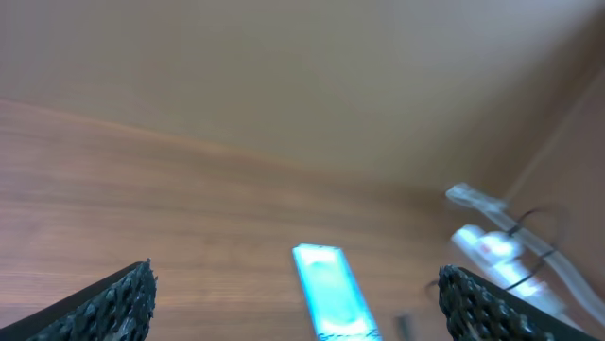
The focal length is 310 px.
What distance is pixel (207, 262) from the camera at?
0.347 metres.
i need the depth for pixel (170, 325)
0.268 metres.
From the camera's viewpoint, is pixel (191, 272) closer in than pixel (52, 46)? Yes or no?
Yes.
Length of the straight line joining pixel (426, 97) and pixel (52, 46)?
0.724 metres.
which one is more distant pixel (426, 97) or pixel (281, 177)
Pixel (426, 97).
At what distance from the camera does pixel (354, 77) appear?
0.639 metres.
